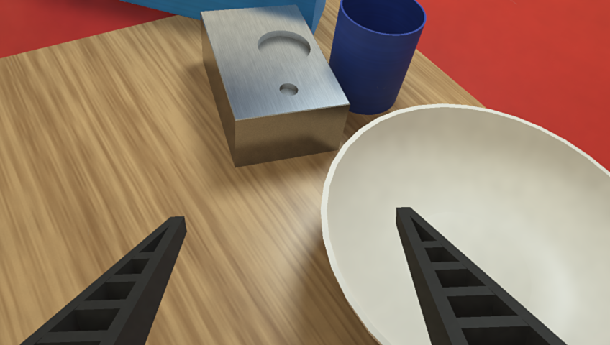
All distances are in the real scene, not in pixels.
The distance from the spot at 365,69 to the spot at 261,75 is 7 cm.
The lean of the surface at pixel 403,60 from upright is 1 deg.
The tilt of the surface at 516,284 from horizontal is 0 deg.
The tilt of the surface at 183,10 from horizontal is 90 deg.
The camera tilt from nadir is 39 deg.
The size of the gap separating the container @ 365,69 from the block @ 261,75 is 1 cm.
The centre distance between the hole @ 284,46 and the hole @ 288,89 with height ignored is 4 cm.
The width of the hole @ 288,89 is 1 cm.
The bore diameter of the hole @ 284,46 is 4 cm.
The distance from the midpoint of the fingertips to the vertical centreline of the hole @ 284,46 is 17 cm.
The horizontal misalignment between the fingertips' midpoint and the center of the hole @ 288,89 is 13 cm.
